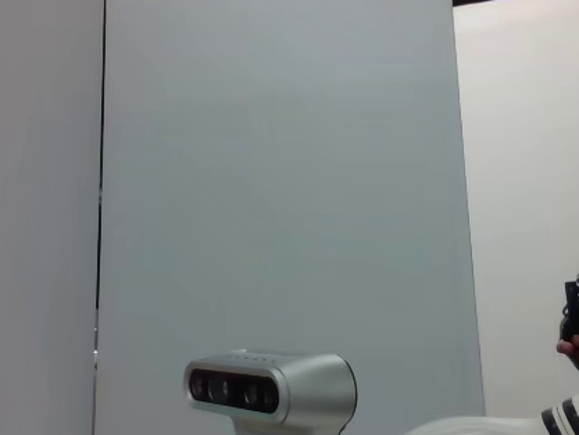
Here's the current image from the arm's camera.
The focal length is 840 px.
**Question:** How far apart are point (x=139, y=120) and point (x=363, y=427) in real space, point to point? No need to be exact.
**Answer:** approx. 416 millimeters

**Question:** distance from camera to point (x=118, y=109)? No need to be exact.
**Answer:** approx. 957 millimeters

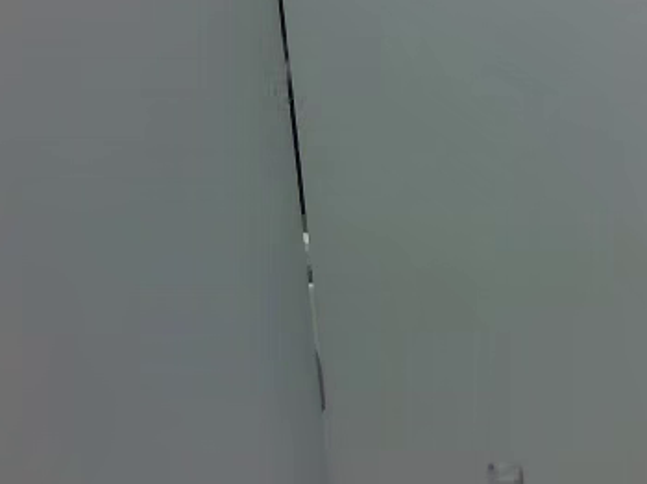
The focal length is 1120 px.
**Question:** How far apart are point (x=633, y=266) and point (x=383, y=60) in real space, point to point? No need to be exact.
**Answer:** approx. 218 millimeters

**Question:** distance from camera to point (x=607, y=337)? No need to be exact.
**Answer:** approx. 720 millimeters

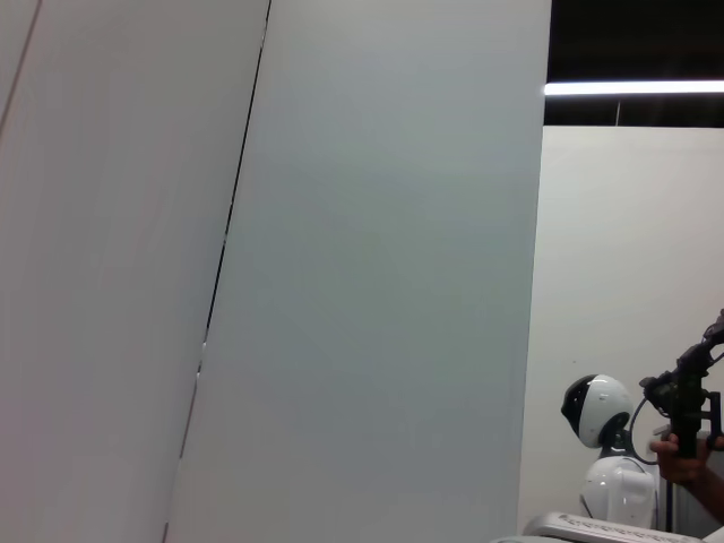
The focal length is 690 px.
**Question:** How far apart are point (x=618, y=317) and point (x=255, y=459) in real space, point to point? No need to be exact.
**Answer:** approx. 2208 millimeters

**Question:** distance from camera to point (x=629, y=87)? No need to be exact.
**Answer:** approx. 3767 millimeters

